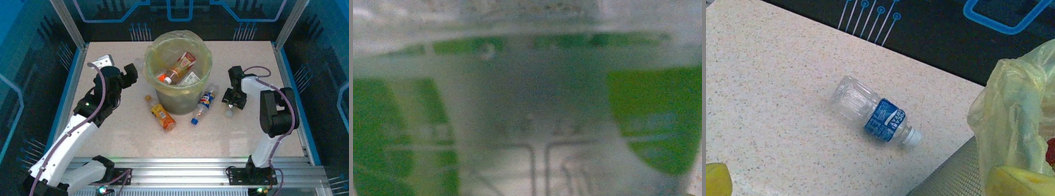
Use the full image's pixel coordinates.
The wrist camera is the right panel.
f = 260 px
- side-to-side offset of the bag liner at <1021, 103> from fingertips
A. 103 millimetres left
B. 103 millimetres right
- B
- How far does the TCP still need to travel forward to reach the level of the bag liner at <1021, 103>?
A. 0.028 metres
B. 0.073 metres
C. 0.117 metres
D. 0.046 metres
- B
